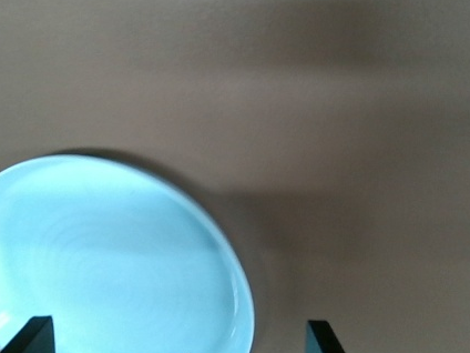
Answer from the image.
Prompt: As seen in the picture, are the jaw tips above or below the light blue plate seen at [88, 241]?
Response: below

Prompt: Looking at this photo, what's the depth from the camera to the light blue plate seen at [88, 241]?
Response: 25.5 centimeters

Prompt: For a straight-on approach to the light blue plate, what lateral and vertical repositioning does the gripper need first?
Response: 6.2 centimeters to the left and 0.9 centimeters up

